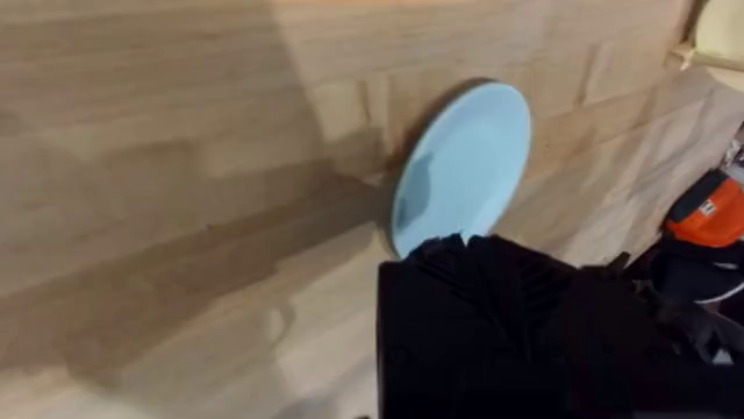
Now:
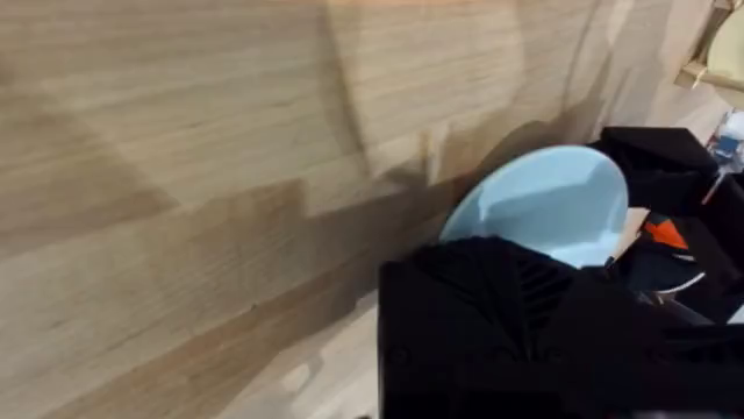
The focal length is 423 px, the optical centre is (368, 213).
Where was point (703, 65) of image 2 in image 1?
[692, 46]
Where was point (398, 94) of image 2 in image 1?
[327, 41]
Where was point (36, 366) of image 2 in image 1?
[16, 240]
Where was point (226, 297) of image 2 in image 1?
[180, 211]
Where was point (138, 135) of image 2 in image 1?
[87, 49]
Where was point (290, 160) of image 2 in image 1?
[226, 89]
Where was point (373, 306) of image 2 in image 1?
[337, 253]
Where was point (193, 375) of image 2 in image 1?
[157, 283]
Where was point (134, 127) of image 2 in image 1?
[83, 42]
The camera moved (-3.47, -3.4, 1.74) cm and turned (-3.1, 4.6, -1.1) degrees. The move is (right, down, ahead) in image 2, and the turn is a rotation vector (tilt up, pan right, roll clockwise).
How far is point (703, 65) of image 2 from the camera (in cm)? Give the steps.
In image 1: (692, 46)
Lens distortion: small
Corrected for the turn = (692, 46) rotated by (3.1, -4.6, 1.1) degrees = (651, 35)
Disparity in x = 651 - 703 = -52 px
Pixels from centre = 651 - 368 = 283 px
Depth = (focal length · move right - pixels from centre · move ahead) / disparity = (423 · (-3.47) - 283 · 1.74) / (-52) = (-1467.81 - 492.42) / (-52) = -1960.23 / (-52) = 37.7 cm
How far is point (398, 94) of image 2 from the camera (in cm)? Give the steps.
In image 1: (327, 41)
Lens distortion: small
Corrected for the turn = (327, 41) rotated by (3.1, -4.6, 1.1) degrees = (295, 10)
Disparity in x = 295 - 398 = -103 px
Pixels from centre = 295 - 368 = -73 px
Depth = (focal length · move right - pixels from centre · move ahead) / disparity = (423 · (-3.47) - (-73) · 1.74) / (-103) = (-1467.81 - (-127.02)) / (-103) = -1340.79 / (-103) = 13.0 cm
